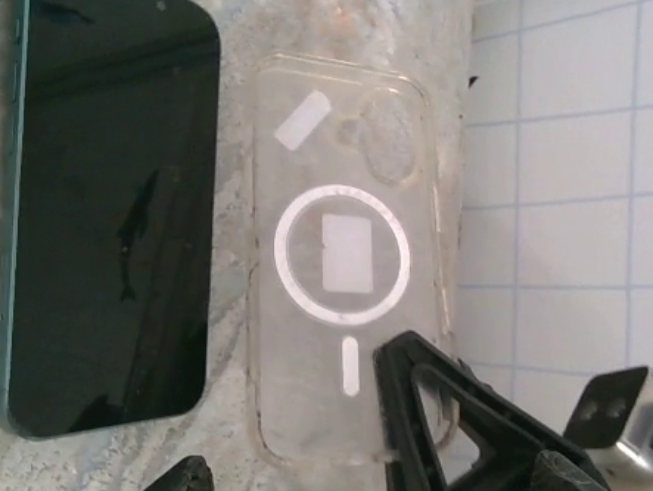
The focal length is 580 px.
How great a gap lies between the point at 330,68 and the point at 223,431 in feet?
0.608

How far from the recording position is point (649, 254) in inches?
16.58

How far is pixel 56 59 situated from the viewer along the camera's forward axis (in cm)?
17.3

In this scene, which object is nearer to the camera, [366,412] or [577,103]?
[366,412]

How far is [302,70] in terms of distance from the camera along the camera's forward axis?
0.932 feet

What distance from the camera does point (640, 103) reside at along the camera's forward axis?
1.471 ft

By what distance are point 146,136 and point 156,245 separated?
3.6cm

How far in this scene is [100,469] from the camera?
0.186 meters

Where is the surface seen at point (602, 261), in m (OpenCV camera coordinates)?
(0.216, 0.012, 0.439)

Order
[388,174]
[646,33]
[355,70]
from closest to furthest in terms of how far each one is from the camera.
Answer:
1. [355,70]
2. [388,174]
3. [646,33]

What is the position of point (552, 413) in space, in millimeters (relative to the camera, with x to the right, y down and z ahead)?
(177, 132, 435)

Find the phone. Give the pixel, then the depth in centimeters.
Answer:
(108, 213), 18.3 centimeters

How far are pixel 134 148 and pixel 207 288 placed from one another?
2.16 inches

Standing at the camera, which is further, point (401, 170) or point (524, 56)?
point (524, 56)

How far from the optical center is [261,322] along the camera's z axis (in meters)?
0.249

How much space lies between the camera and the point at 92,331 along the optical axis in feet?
0.580

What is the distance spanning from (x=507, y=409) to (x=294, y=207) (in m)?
0.132

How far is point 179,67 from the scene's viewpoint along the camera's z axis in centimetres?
20.9
